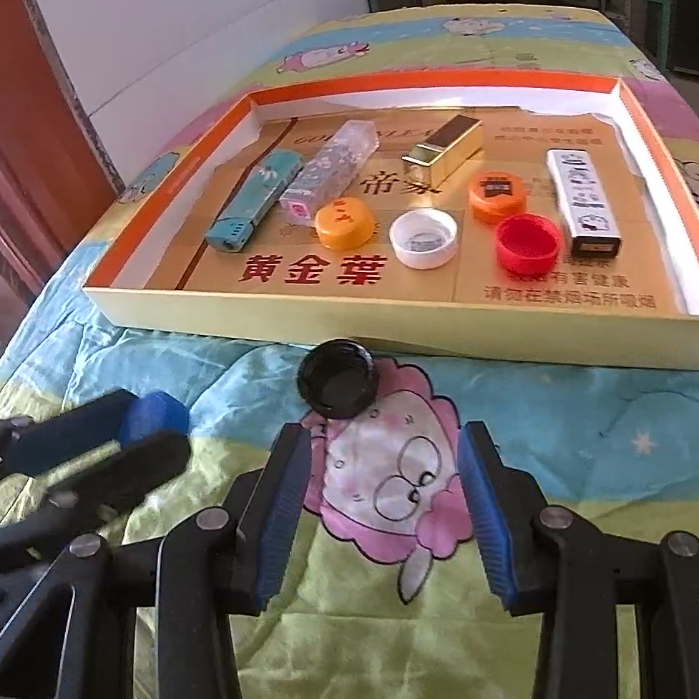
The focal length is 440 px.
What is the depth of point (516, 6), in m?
0.56
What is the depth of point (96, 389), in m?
0.19
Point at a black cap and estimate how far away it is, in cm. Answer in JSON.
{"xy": [338, 380], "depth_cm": 16.4}
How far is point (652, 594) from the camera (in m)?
0.06
